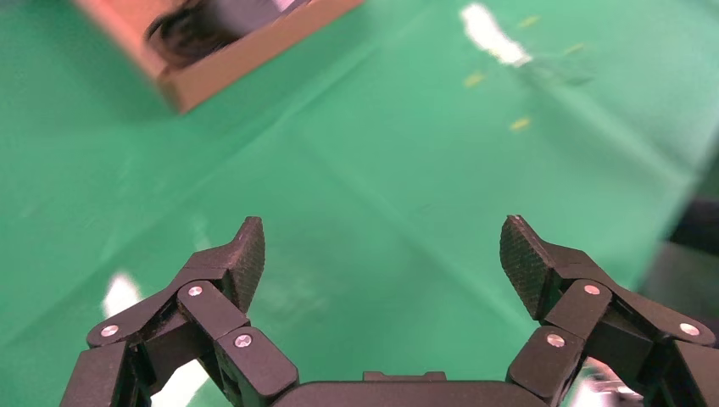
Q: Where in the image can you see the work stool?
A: I can't see the work stool here.
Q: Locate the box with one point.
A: <246, 64>
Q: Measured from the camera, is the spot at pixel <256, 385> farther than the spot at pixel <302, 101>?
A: no
